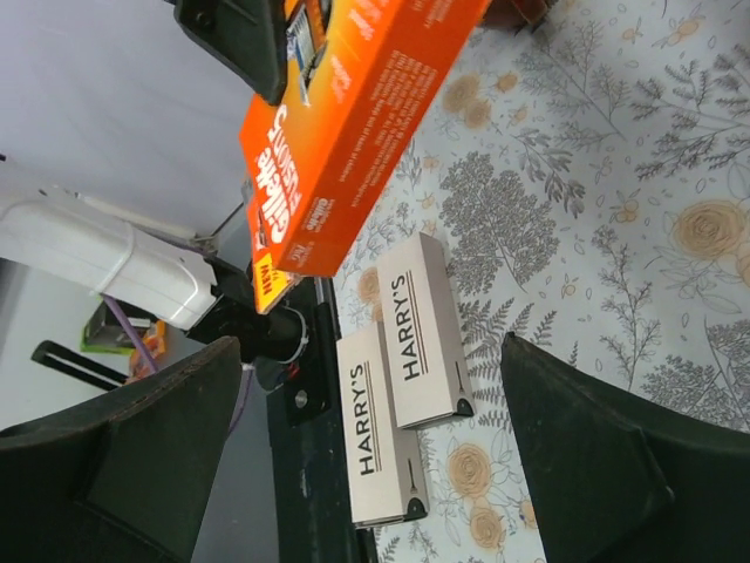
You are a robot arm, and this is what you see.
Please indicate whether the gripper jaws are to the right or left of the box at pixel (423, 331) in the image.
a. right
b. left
b.
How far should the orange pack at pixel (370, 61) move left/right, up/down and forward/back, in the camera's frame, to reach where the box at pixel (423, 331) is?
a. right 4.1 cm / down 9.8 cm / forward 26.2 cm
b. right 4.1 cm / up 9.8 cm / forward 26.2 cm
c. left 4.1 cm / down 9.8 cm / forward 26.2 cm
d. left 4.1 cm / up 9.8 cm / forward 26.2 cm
a.
